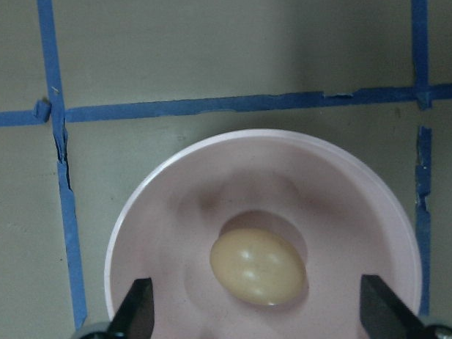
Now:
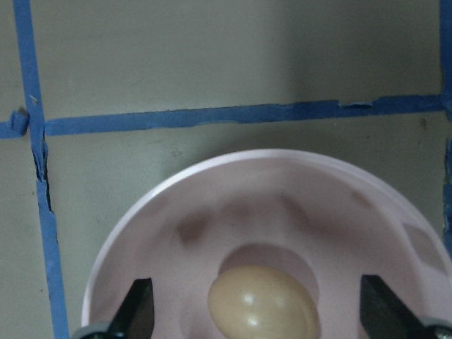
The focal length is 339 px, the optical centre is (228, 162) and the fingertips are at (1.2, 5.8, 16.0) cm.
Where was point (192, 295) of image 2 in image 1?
[196, 255]
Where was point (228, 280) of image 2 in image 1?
[228, 239]
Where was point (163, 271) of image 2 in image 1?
[171, 237]
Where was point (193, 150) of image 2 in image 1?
[196, 135]
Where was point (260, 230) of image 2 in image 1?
[256, 199]
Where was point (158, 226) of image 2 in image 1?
[165, 199]
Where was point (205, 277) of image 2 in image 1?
[208, 239]
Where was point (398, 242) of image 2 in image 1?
[374, 216]
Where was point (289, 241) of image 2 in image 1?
[282, 209]
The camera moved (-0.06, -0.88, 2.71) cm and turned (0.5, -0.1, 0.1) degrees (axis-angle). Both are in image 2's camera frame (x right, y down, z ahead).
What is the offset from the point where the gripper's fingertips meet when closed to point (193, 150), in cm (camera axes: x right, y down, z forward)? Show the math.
Match in image 1: (196, 135)
Lens distortion: small
Corrected for the turn = (196, 135) rotated by (-0.5, 0.1, -0.1) degrees = (197, 138)
Disparity in y = 138 - 150 = -12 px
Pixels from centre = 138 - 162 = -24 px
Depth = (focal length * move down - pixels from centre * move ahead) / disparity = (339 * (-0.88) - (-24) * 2.71) / (-12) = (-298.32 - (-65.04)) / (-12) = -233.28 / (-12) = 19.4 cm
Right of the camera = (x - centre x) * depth / focal length = (193 - 228) * 19.4 / 339 = -2.0 cm
Down from the camera = (y - centre y) * depth / focal length = (150 - 162) * 19.4 / 339 = -0.7 cm
Offset = (right, down, depth) - fingertips = (-2.0, -0.7, 19.4) - (1.2, 5.8, 16.0) = (-3.2, -6.5, 3.4) cm
Between the fingers? no
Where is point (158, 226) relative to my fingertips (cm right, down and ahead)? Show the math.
Match in image 1: (165, 199)
Lens distortion: small
Corrected for the turn = (165, 199) rotated by (-0.5, 0.1, -0.1) degrees = (166, 202)
Disparity in y = 202 - 226 = -24 px
Pixels from centre = 202 - 162 = 40 px
Depth = (focal length * move down - pixels from centre * move ahead) / disparity = (339 * (-0.88) - 40 * 2.71) / (-24) = (-298.32 - 108.4) / (-24) = -406.72 / (-24) = 16.9 cm
Right of the camera = (x - centre x) * depth / focal length = (158 - 228) * 16.9 / 339 = -3.5 cm
Down from the camera = (y - centre y) * depth / focal length = (226 - 162) * 16.9 / 339 = 3.2 cm
Offset = (right, down, depth) - fingertips = (-3.5, 3.2, 16.9) - (1.2, 5.8, 16.0) = (-4.7, -2.6, 0.9) cm
Between the fingers? no
